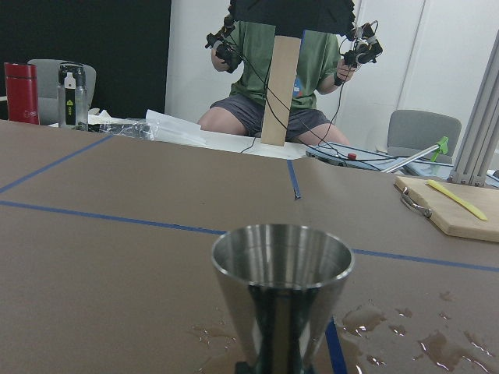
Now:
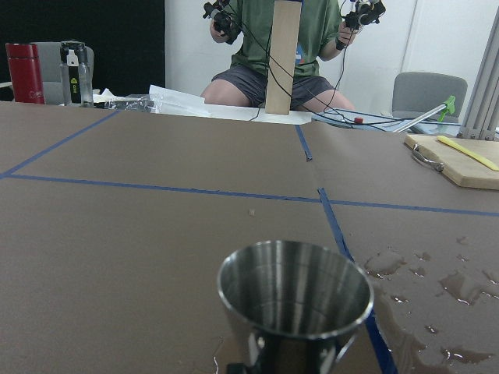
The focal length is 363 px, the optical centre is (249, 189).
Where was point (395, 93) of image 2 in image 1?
[390, 129]
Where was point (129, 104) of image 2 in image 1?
[125, 128]
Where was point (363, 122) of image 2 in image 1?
[357, 158]
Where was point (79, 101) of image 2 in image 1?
[73, 123]
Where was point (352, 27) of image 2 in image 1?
[350, 65]
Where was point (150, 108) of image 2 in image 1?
[145, 133]
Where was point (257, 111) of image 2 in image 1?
[252, 140]
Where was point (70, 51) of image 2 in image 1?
[68, 73]
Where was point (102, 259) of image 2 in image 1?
[70, 301]
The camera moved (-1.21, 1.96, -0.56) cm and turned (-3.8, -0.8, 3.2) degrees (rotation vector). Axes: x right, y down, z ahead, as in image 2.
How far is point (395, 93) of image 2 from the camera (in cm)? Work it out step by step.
Match in image 1: (390, 129)
Lens distortion: small
Without the rotation = (390, 129) rotated by (3.8, 0.8, -3.2) degrees = (394, 95)
Disparity in y = 95 − 93 = 2 px, too small to triangulate
Depth by eye ≈ 234.3 cm
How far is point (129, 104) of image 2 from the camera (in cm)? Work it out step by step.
Match in image 1: (125, 128)
Lens distortion: small
Without the rotation = (125, 128) rotated by (3.8, 0.8, -3.2) degrees = (125, 110)
Disparity in y = 110 − 104 = 6 px, too small to triangulate
Depth by eye ≈ 108.4 cm
